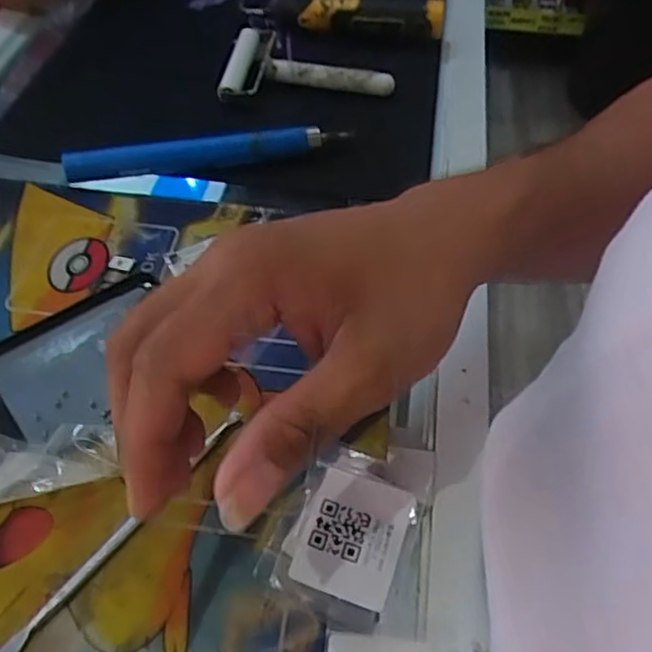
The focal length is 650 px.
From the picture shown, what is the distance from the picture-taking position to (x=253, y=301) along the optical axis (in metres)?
0.201

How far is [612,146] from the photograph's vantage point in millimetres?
310

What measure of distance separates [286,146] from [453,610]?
287mm

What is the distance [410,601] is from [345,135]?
290mm

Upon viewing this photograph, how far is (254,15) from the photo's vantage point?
51.4cm

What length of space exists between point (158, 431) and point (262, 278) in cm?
5.8

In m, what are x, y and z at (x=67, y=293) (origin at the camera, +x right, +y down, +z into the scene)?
(-0.139, -0.018, 0.347)

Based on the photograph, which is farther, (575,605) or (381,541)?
(381,541)

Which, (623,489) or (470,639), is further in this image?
(470,639)

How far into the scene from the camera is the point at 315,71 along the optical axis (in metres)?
0.458

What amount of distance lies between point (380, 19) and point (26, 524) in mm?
427

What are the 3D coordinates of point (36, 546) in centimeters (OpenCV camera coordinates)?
(-11.9, 9.1, 26.6)

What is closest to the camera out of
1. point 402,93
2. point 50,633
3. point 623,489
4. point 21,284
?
point 623,489

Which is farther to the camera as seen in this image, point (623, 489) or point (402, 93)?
point (402, 93)

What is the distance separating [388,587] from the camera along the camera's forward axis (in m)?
0.256

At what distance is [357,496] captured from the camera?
0.910 ft

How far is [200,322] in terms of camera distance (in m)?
0.200

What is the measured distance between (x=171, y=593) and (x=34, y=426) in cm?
10.2

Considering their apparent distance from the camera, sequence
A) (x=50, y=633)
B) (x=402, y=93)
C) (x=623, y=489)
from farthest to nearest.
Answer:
(x=402, y=93) → (x=50, y=633) → (x=623, y=489)

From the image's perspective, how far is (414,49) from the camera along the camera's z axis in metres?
0.501

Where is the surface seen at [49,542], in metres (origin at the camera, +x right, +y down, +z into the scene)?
(-0.114, 0.089, 0.267)

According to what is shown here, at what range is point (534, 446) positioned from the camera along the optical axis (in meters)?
0.232

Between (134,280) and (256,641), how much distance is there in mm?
192
